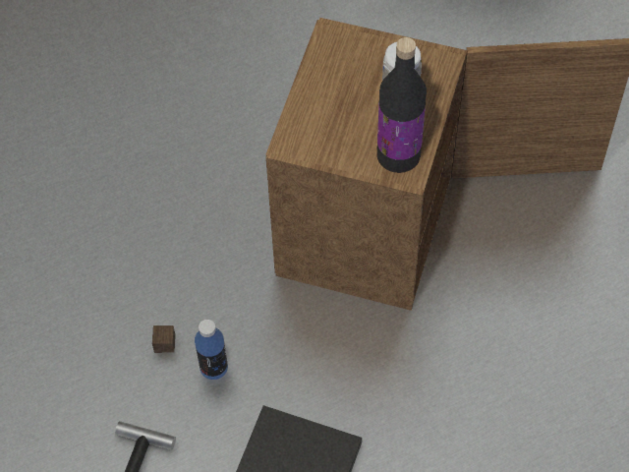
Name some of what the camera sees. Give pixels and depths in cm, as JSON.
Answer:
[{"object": "hammer", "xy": [142, 442], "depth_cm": 257.3}, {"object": "block", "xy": [163, 339], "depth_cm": 266.6}]

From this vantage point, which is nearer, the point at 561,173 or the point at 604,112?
the point at 604,112

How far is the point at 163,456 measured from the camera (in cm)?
258.5

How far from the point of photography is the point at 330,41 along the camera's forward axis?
2.550m

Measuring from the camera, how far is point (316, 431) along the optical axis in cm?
257.8

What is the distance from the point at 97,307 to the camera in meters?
2.748

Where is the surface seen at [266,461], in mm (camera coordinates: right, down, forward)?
(-87, 412, 2548)

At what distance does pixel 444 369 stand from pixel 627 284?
412mm

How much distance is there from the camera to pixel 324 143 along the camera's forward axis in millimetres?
2435

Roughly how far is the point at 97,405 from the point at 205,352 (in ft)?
0.813

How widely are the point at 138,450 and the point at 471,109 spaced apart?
901mm

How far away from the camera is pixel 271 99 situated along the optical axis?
3003 millimetres

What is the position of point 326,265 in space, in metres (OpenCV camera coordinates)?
(0.024, 0.058, 2.683)

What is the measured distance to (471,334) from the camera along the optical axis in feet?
8.878

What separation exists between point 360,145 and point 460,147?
421 mm

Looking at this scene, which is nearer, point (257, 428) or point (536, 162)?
point (257, 428)

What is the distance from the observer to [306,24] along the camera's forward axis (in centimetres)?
310.9

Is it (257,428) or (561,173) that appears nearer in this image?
(257,428)
